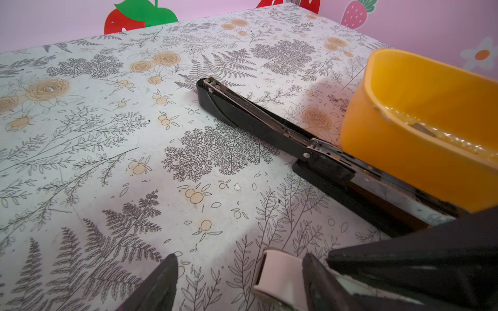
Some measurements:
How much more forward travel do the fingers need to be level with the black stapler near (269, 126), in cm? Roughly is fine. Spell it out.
eleven centimetres
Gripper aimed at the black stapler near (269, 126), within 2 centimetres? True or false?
false
